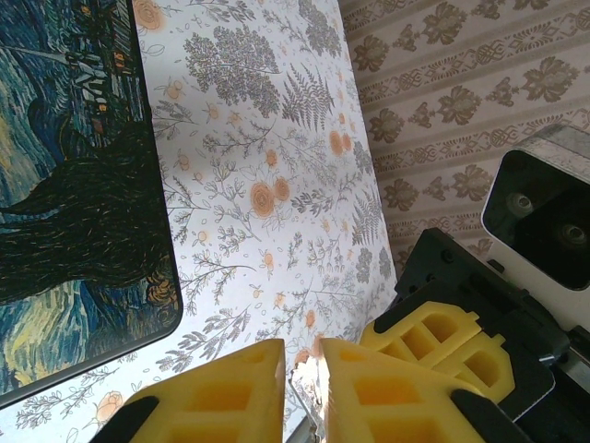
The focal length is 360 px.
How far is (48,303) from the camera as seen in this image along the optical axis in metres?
0.145

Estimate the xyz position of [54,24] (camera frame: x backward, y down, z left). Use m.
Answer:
(-0.160, -0.089, 0.109)

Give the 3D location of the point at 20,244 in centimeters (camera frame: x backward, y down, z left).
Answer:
(-13.9, 0.9, 10.9)

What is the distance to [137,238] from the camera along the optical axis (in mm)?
180

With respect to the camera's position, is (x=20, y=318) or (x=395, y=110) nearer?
(x=20, y=318)

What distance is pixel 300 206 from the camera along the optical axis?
1.516 feet

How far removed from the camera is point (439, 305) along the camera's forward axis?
13.6 centimetres

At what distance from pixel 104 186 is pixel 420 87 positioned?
2.065ft

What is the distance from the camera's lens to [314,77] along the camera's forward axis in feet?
1.759

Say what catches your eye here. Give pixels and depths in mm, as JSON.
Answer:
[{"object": "painted box", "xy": [74, 185], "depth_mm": 158}]

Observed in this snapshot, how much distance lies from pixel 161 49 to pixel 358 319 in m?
0.441

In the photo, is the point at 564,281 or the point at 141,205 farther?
the point at 141,205

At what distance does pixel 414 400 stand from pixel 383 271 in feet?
2.013

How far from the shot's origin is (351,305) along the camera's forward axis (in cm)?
54.2

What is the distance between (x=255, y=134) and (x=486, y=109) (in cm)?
43.7

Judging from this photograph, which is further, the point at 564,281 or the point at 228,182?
the point at 228,182

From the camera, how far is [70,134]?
16.0 centimetres

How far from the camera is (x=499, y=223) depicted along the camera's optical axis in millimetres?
137
